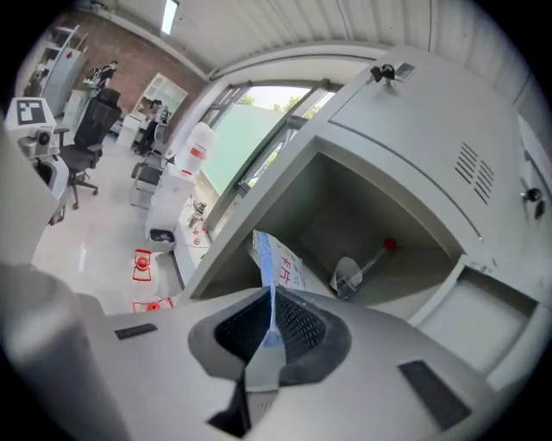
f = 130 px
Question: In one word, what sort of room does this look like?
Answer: Workspace

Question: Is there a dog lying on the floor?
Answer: No, there is no dog on the floor.

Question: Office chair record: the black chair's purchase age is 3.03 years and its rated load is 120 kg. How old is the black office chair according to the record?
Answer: 3.03 years

Question: Can you tell how far the red-tipped handle near 358,270 is from the camera? Tell me briefly.
Answer: The red-tipped handle near 358,270 sits about 361 millimeters away.

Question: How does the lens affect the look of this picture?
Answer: It gives a wide fisheye view, with curved lines and dark corners.

